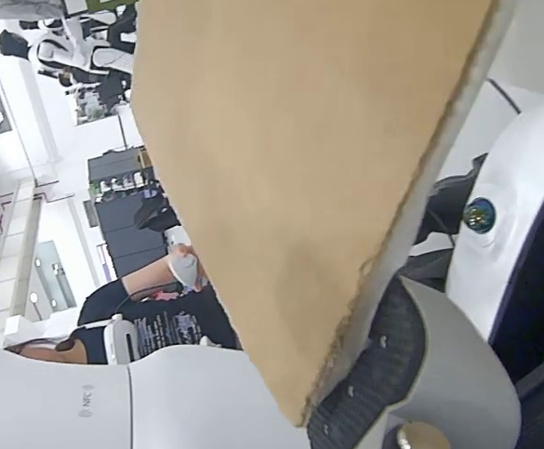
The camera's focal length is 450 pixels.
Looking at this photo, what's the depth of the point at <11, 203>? 620.3 cm or so.
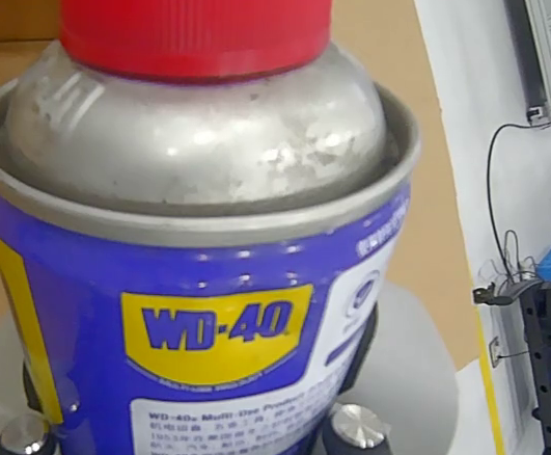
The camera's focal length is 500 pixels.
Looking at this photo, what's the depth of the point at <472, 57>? 275.0 cm or so.
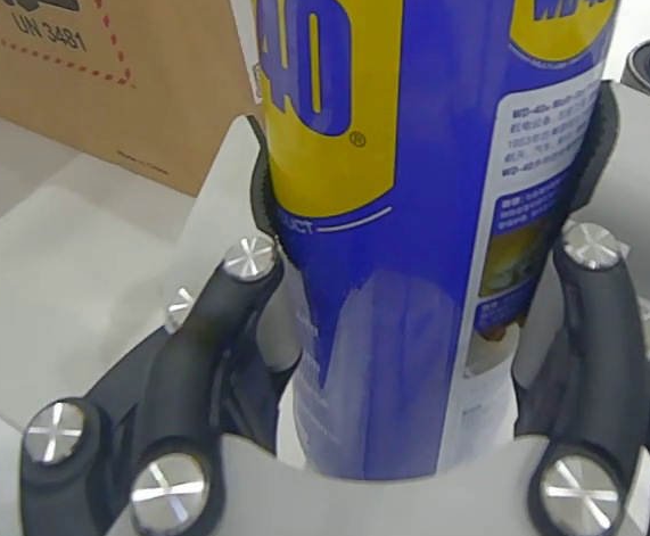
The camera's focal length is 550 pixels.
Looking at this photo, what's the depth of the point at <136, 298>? 25.0 cm or so.
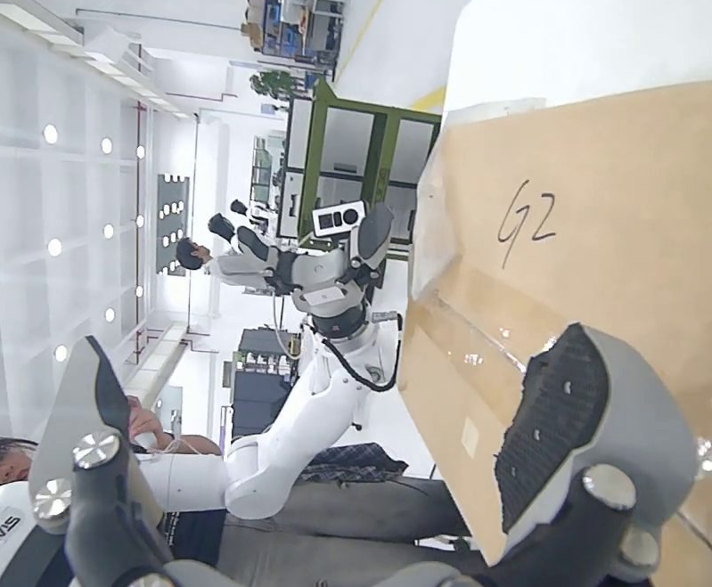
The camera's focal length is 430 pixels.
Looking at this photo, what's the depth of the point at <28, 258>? 487.7 cm or so.
